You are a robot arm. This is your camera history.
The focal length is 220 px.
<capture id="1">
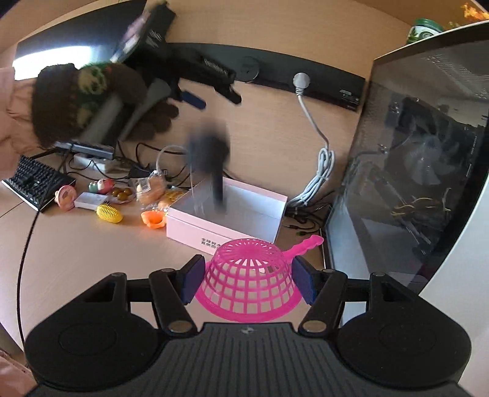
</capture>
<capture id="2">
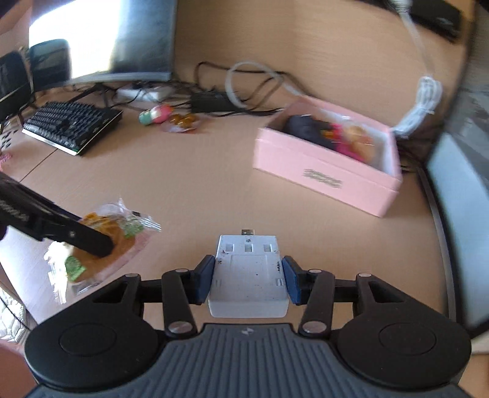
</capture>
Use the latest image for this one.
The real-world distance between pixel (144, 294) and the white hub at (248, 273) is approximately 0.06m.
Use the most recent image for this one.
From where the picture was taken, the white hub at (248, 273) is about 0.12m away.
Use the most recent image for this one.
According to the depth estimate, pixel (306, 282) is 0.10m from the camera.
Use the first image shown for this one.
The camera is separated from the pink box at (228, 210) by 0.55m.
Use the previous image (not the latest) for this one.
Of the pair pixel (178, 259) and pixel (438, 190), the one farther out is pixel (178, 259).
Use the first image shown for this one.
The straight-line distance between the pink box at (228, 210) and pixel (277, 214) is 0.12m.
